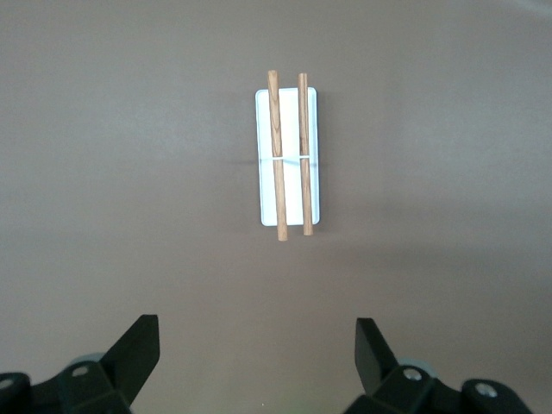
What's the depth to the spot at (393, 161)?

It's roughly 60.0 centimeters from the lens.

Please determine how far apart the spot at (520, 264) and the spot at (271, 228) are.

I get 47.0 centimeters.

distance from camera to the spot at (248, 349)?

Roughly 65.8 centimeters from the viewpoint.

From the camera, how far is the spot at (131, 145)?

Its depth is about 61.0 centimeters.

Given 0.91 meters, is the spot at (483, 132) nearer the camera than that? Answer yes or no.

Yes.

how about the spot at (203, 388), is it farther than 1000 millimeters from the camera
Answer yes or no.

No.

